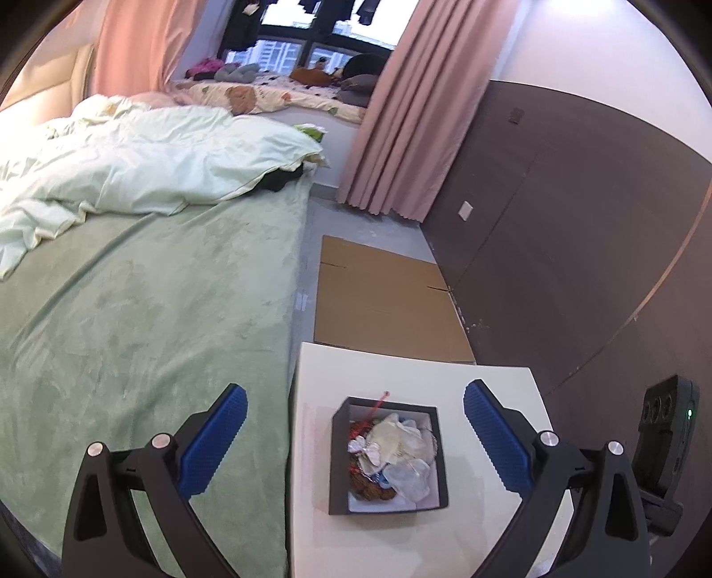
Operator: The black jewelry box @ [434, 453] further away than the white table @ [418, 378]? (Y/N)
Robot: N
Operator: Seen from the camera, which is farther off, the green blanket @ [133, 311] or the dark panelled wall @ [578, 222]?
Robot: the dark panelled wall
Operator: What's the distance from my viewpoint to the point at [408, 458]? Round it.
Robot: 10 in
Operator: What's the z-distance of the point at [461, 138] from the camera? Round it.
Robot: 54 in
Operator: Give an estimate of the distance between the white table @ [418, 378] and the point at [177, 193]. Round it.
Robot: 23 in
